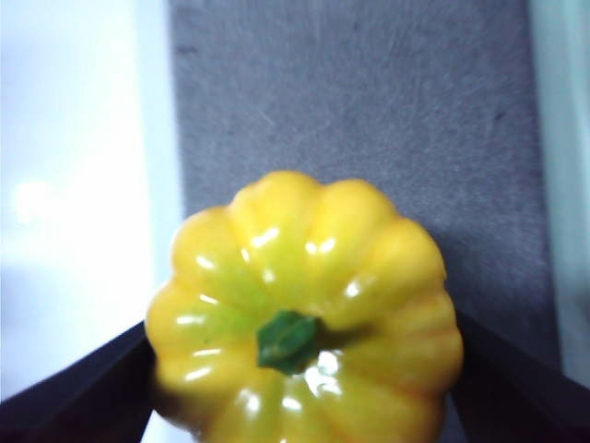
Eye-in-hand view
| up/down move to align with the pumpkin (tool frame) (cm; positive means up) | 2.2 |
